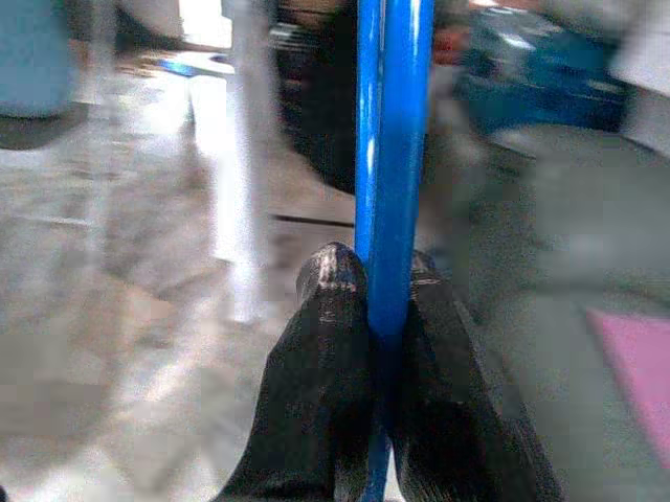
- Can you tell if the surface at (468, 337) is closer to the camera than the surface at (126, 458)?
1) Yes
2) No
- 1
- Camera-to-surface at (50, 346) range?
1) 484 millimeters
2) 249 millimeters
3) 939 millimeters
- 3
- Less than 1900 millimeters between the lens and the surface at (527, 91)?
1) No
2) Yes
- 2
